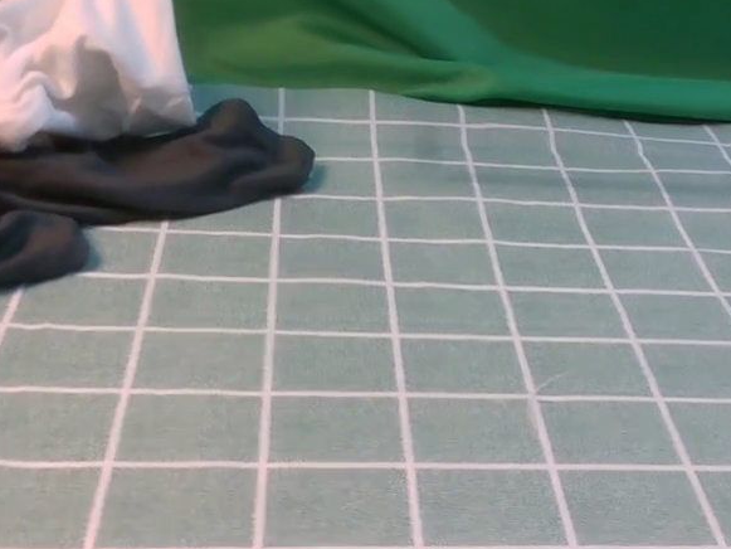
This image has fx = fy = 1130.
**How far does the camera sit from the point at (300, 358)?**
The point at (300, 358) sits about 41.9 cm away.

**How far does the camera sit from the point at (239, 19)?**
The point at (239, 19) sits about 64.5 cm away.

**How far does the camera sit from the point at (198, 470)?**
The point at (198, 470) sits about 36.1 cm away.

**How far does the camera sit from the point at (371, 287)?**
The point at (371, 287) sits about 46.6 cm away.

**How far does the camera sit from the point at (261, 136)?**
The point at (261, 136) sits about 53.5 cm away.

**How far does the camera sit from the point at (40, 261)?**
The point at (40, 261) sits about 44.9 cm away.

